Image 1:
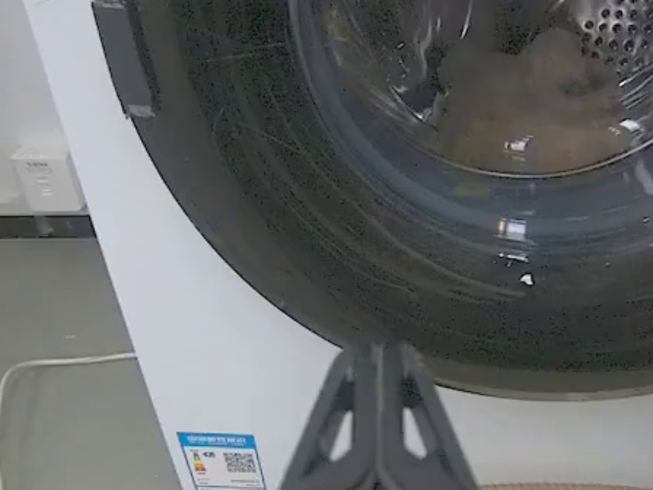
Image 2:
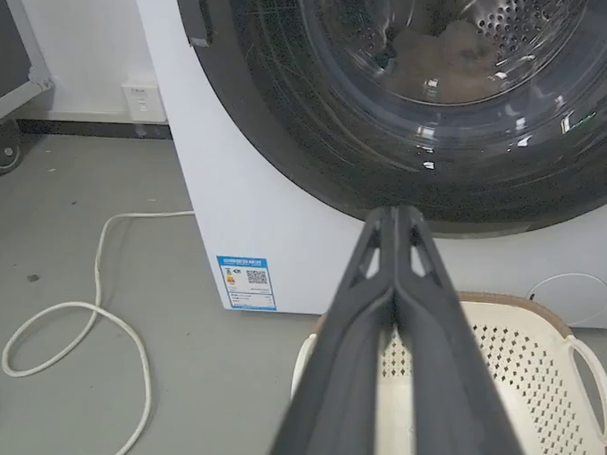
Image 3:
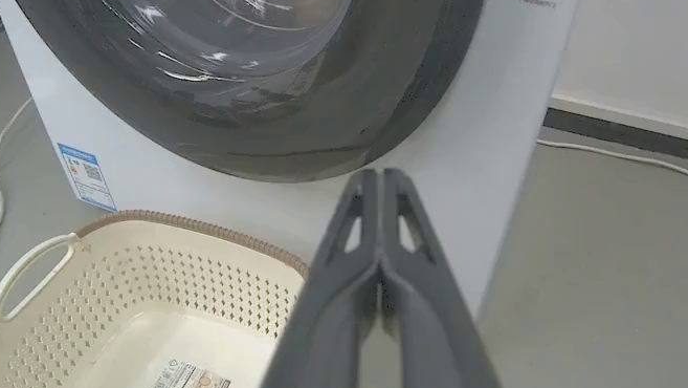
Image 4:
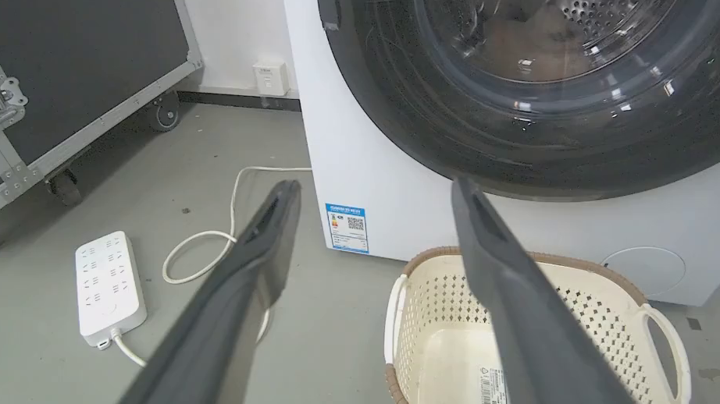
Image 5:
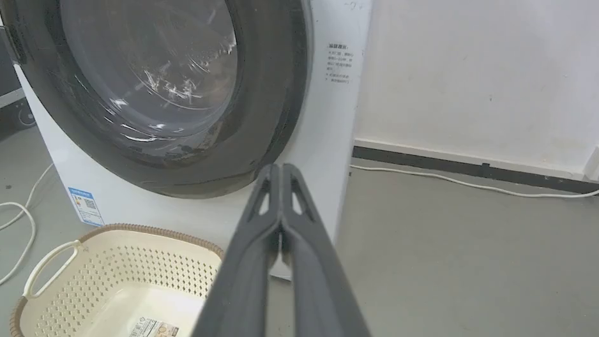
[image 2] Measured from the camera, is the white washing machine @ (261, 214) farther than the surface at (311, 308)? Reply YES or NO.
NO
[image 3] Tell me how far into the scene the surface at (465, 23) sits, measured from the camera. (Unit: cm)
32.3 cm or so.
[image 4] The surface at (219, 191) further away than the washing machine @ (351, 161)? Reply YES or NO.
YES
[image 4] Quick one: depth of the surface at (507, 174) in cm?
That's 45.7 cm.
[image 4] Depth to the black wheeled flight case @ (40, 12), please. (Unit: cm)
Maybe 72.6 cm.
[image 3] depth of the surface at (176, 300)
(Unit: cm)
I'd say 68.1 cm.
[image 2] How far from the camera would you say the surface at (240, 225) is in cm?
Around 59.3 cm.
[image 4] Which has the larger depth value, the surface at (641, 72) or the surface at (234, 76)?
It would be the surface at (234, 76).
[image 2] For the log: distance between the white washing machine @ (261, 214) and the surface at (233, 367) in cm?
I get 24.2 cm.
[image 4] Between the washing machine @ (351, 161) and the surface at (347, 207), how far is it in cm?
Roughly 9.7 cm.
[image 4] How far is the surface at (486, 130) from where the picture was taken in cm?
It's 44.2 cm away.
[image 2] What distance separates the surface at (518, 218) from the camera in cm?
I'd say 43.8 cm.
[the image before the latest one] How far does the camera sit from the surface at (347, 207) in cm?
Looks like 63.5 cm.
